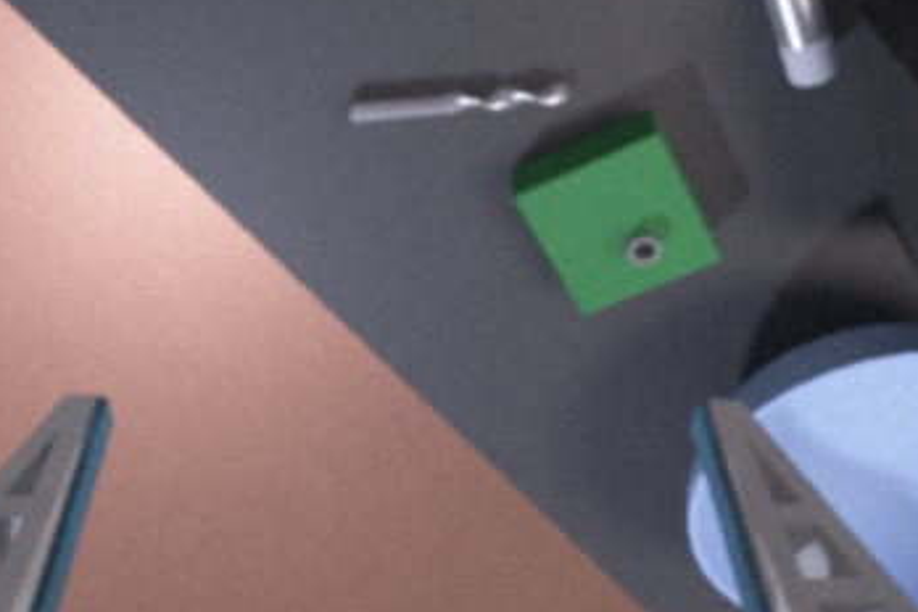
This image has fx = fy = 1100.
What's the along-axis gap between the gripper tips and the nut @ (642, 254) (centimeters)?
26.9 cm ahead.
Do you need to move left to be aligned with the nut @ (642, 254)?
no
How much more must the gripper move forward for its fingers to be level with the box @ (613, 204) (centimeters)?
About 27.3 cm along the axis.
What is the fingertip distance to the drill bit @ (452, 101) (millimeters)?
Around 315 mm to the drill bit @ (452, 101).
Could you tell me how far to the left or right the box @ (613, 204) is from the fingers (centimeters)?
8.5 cm right to line up with the box @ (613, 204).
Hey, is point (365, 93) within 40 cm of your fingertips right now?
yes
